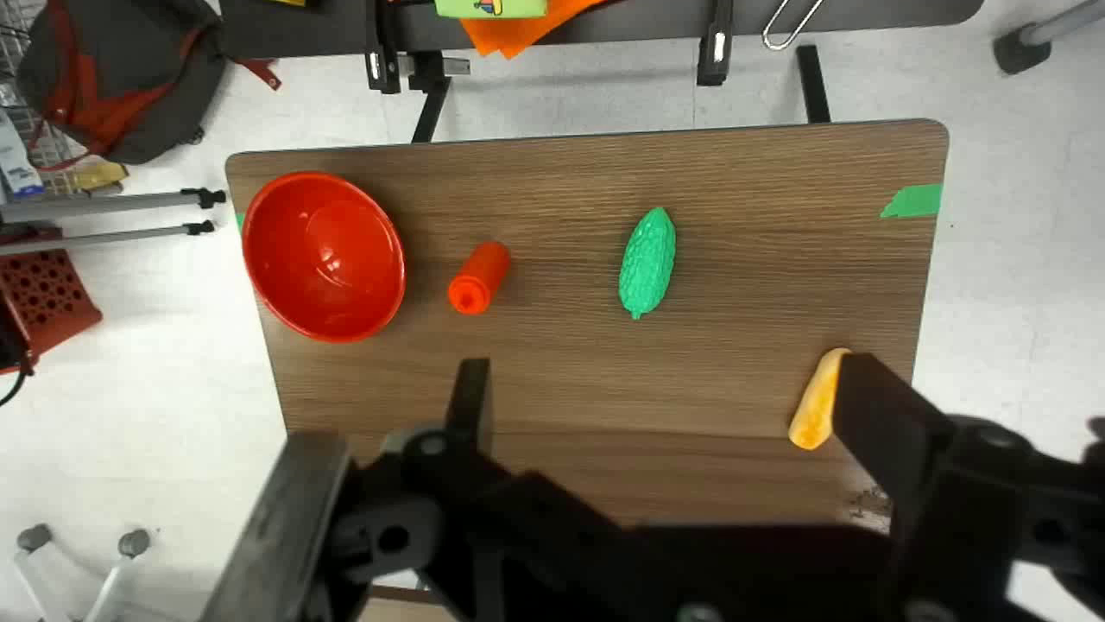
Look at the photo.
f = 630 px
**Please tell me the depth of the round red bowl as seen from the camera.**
Approximately 61.2 cm.

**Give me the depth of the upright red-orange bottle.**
51.9 cm.

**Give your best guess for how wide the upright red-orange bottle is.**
Best guess: 3.6 cm.

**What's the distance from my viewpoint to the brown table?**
Around 52.4 cm.

